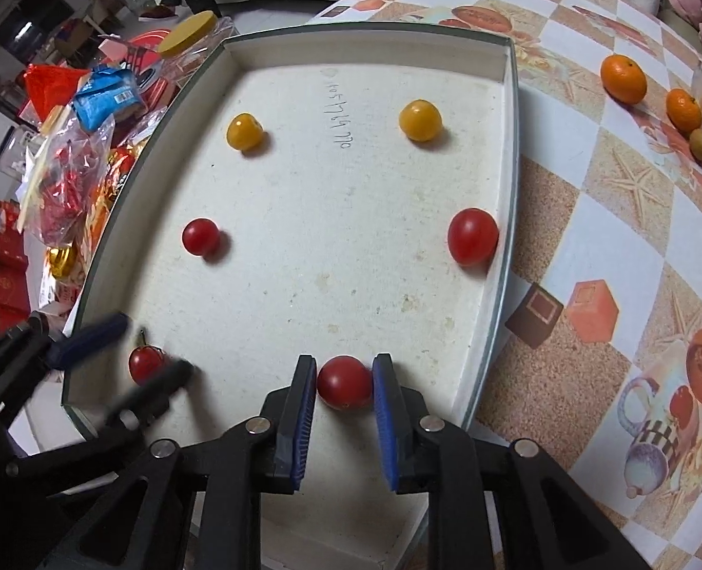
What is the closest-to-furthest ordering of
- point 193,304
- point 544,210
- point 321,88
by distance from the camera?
1. point 544,210
2. point 193,304
3. point 321,88

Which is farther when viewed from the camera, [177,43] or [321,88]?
[177,43]

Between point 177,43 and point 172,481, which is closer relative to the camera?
point 172,481

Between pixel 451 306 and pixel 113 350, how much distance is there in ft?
0.673

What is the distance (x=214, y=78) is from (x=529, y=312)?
255 millimetres

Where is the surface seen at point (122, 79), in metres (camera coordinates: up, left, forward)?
(0.391, 0.427, 0.381)

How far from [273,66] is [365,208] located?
15.6 centimetres

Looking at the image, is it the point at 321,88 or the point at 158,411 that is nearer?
the point at 158,411

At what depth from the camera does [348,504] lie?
115mm

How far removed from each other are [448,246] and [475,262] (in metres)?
0.014

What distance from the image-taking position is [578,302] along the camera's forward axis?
0.385 feet

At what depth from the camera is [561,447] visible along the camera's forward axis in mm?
103

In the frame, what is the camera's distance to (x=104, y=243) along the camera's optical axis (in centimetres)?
14.7

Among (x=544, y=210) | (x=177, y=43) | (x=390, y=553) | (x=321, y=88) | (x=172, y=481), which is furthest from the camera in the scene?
(x=177, y=43)

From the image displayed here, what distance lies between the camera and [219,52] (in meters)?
0.177

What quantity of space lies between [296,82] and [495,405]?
0.735 feet

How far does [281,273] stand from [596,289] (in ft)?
0.498

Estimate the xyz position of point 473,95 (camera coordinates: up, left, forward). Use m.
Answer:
(0.113, -0.074, 0.153)

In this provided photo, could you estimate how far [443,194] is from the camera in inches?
5.53

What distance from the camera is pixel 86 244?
0.338 m

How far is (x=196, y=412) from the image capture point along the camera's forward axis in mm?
139

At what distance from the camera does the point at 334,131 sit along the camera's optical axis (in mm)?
162

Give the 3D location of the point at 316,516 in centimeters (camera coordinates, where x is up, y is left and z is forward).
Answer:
(-10.6, 1.5, 11.5)
